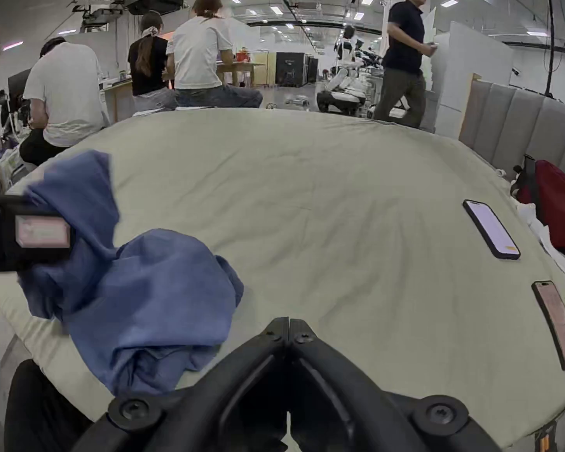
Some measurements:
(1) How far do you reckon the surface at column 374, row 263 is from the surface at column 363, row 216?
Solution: 9.0 cm.
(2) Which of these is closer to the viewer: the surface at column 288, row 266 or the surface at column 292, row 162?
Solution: The surface at column 288, row 266.
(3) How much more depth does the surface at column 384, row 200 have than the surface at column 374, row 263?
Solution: 10.7 cm.
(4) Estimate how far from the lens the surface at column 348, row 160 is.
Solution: 48.4 cm.
